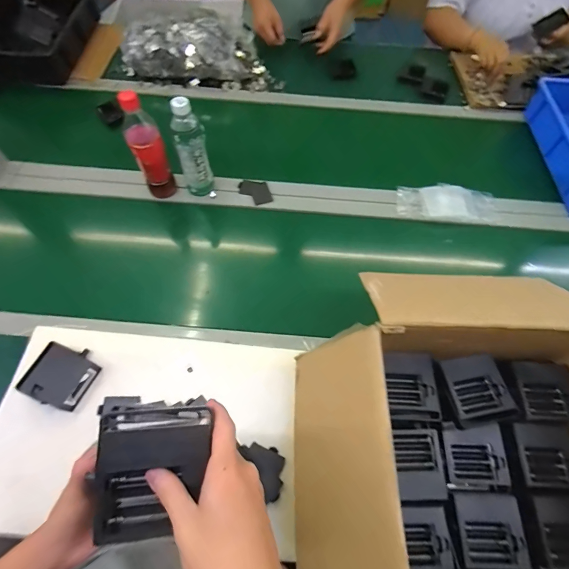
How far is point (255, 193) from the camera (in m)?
0.813
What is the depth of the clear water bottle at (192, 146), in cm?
72.3
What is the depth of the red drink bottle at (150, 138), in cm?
70.3
